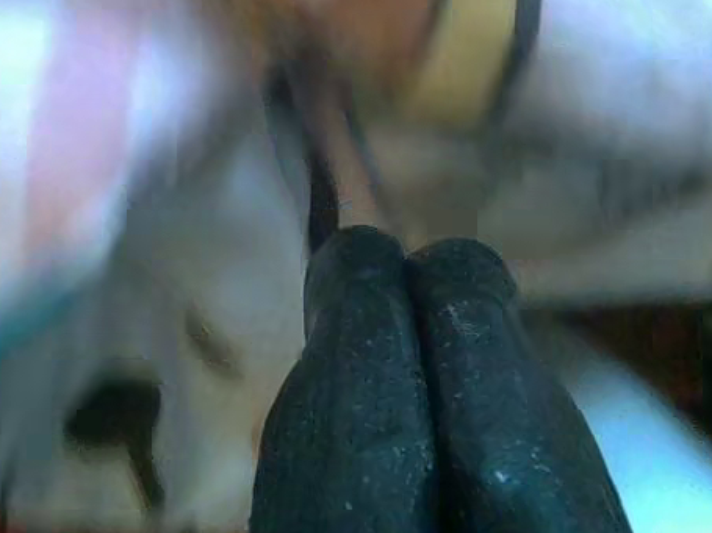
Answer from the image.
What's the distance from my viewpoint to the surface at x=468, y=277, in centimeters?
7.8 centimeters
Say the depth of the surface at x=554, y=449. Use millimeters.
58 millimeters
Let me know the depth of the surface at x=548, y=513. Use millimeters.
54 millimeters
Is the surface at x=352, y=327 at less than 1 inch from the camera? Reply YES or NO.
NO
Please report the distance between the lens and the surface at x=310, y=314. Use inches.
3.6 inches
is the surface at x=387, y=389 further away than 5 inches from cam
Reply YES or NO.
NO
